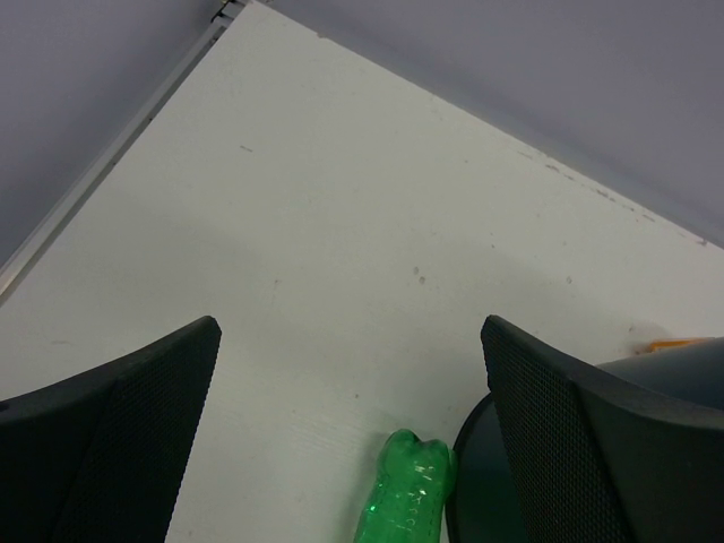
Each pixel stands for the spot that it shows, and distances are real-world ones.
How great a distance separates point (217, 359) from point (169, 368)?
25.6 centimetres

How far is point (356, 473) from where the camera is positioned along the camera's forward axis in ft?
1.180

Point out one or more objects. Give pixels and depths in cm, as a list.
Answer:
- bin [470,498]: 34.3 cm
- green bottle [407,492]: 32.1 cm

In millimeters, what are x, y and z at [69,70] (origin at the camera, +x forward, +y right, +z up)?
(364, -250, 171)

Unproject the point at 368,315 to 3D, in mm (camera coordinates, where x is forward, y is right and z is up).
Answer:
(412, -1, -37)

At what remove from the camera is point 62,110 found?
14.80 inches

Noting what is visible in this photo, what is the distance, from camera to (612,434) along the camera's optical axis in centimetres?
6.8

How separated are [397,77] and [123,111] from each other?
306 millimetres

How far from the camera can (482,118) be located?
1.821 feet

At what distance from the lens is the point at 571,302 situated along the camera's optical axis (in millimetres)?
484

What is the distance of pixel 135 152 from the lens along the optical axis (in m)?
0.407

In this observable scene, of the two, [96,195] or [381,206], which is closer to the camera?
[96,195]

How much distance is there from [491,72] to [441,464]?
0.444 meters

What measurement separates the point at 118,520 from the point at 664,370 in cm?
26.6

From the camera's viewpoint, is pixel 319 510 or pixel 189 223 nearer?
pixel 319 510

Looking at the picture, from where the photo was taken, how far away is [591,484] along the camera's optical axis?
0.233ft

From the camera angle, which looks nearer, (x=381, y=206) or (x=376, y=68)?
(x=381, y=206)

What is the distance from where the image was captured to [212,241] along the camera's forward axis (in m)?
0.397
